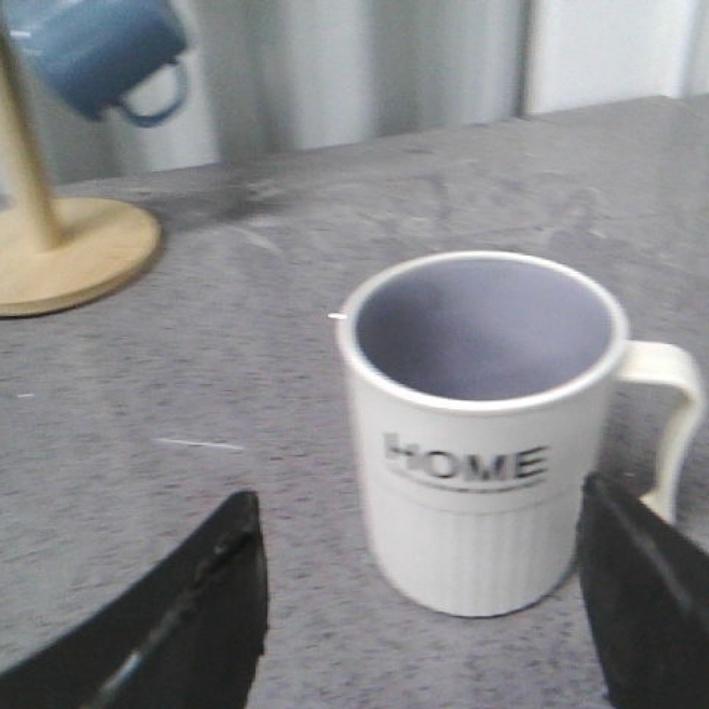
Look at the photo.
To drop the cup out of the shot soonest, which way should the camera pan, right or left?
left
To shove the cup toward the middle of the image, which side of it do you press on, left or right?
right
